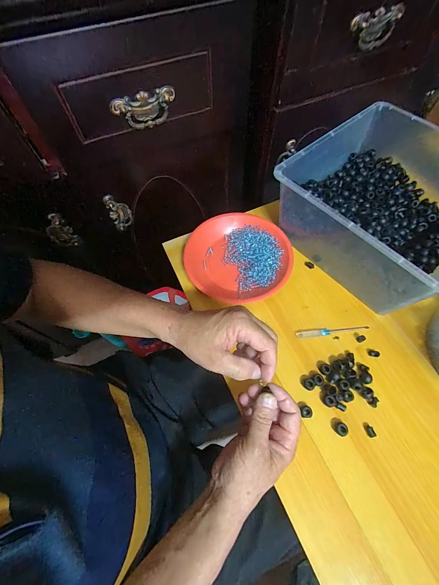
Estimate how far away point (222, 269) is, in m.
0.48
